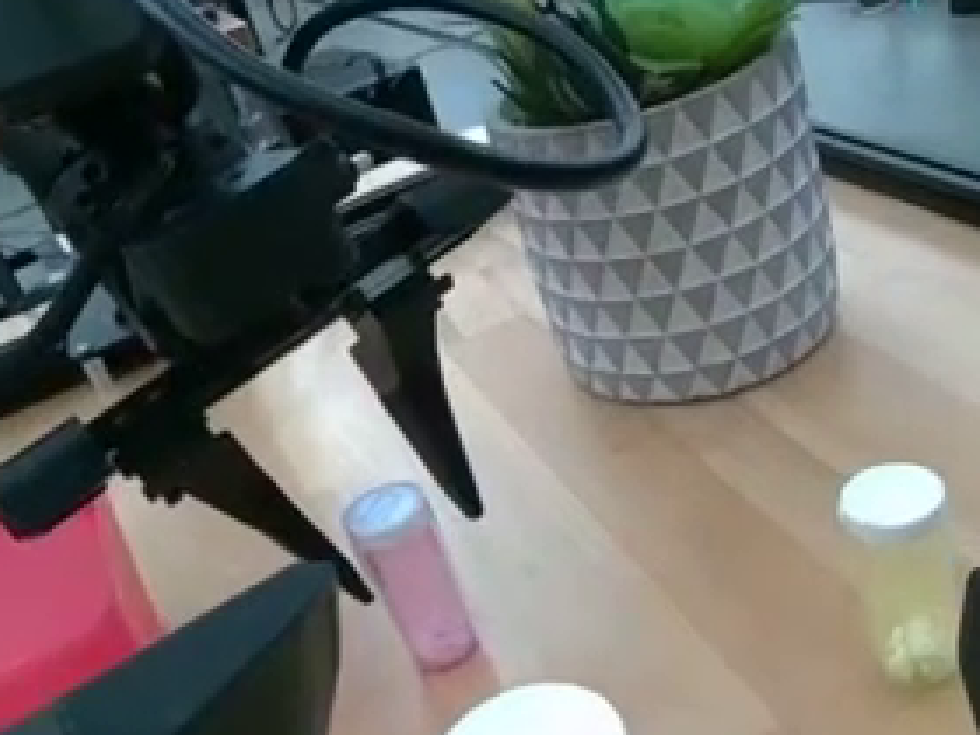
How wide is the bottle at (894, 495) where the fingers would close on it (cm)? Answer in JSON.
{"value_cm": 2.5}

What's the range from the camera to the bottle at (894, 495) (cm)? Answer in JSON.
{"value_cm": 29.5}

